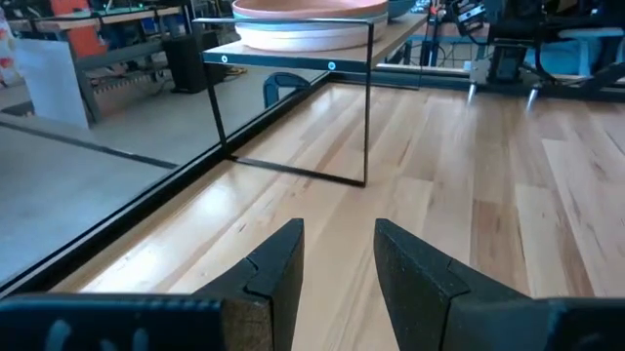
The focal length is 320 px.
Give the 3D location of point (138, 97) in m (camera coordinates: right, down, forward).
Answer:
(-2.070, -0.953, 3.681)

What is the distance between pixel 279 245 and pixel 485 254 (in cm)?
26.0

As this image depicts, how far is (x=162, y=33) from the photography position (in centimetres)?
384.9

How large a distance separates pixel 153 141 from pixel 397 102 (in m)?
2.54

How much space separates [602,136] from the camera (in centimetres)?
46.1

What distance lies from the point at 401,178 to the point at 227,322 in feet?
1.23

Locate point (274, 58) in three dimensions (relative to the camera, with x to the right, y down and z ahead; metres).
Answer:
(-0.041, -0.124, 0.328)

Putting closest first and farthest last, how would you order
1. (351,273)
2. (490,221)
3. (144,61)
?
(351,273) → (490,221) → (144,61)

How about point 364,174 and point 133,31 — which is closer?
point 364,174

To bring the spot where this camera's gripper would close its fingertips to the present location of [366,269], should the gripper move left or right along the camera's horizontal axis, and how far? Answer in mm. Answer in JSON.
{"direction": "right", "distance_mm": 35}

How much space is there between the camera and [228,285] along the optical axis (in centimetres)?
6.2

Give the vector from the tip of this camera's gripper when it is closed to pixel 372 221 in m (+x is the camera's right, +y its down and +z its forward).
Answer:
(0.049, 0.026, 0.215)

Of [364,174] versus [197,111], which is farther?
[197,111]

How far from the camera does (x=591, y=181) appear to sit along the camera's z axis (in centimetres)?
36.6

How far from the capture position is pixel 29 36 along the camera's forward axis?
2924mm

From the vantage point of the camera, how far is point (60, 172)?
226.8 centimetres

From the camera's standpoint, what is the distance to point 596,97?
0.58 meters

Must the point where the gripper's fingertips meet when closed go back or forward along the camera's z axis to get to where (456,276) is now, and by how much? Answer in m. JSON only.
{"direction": "back", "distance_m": 0.043}

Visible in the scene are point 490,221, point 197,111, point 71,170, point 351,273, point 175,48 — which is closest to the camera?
point 351,273

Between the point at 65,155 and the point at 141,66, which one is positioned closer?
the point at 65,155

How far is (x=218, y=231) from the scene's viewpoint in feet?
1.05

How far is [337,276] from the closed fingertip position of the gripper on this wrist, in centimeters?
17.1

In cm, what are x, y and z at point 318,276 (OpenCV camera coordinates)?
(0.4, 8.4, 26.9)

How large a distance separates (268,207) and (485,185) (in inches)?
10.04

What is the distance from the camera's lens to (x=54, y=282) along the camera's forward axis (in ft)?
0.88

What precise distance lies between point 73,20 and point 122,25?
0.74 m

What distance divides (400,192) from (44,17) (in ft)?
12.79
